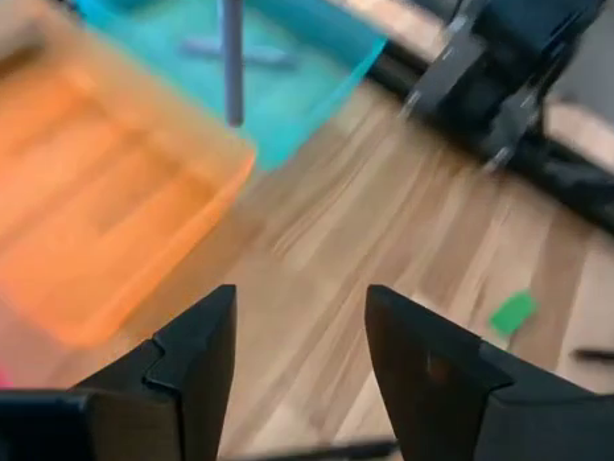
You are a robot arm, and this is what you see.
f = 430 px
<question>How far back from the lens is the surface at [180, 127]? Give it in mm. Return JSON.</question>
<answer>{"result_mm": 362}</answer>
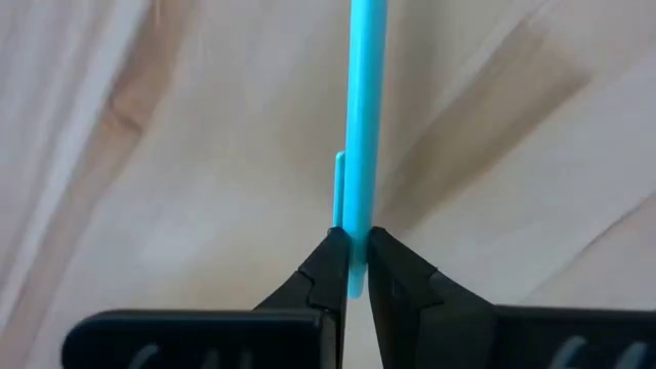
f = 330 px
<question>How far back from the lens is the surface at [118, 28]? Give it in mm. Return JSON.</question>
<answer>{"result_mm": 103}</answer>
